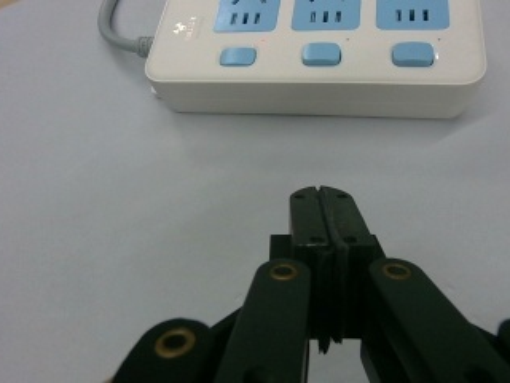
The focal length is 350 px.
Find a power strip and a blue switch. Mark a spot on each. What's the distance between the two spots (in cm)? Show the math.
Power strip: at (333, 58), depth ≈ 16.1 cm
Blue switch: at (413, 53), depth ≈ 15.6 cm
Difference across the image ≈ 3.5 cm
Depth difference = 16.1 - 15.6 = 0.5 cm
Distance = √(difference across the image² + depth difference²) = √(3.5² + 0.5²) = 3.5 cm
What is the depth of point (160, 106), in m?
0.205
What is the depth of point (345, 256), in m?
0.079
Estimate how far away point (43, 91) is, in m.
0.223
